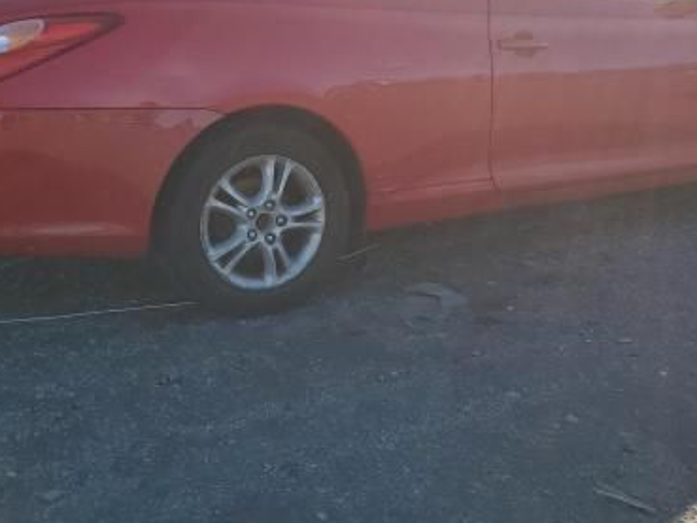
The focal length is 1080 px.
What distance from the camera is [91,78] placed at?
3.43 metres

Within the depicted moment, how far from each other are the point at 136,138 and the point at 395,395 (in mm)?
1180

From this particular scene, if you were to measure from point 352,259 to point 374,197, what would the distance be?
58 cm

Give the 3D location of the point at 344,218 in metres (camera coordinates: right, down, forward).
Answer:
(-0.01, -0.16, 4.02)

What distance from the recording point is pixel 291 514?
8.85 ft

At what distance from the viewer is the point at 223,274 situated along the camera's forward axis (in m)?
3.85

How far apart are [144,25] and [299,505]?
168 cm

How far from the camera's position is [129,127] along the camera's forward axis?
3499 mm

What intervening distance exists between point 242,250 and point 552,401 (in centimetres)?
122

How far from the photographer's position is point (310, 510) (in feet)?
8.92

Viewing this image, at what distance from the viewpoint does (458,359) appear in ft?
11.9

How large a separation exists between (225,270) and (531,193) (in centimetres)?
139

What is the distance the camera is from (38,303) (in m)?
4.04

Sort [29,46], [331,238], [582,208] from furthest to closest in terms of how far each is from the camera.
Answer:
1. [582,208]
2. [331,238]
3. [29,46]

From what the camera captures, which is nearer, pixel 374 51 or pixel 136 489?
pixel 136 489

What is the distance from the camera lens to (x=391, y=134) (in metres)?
4.02

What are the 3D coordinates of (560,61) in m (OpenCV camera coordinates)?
(0.86, -0.82, 4.38)

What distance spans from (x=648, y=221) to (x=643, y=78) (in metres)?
0.90

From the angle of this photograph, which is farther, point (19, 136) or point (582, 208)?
point (582, 208)

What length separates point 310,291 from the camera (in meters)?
4.07

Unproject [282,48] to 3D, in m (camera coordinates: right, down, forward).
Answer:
(-0.23, -0.75, 3.73)

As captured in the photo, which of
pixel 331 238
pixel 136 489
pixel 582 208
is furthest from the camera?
pixel 582 208

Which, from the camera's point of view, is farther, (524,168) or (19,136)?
(524,168)
